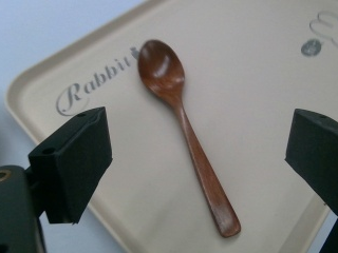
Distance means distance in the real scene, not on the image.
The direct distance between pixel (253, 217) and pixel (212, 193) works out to 33 mm.
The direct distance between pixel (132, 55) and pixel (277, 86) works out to 151 mm.
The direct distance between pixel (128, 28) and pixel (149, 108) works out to 116 mm.
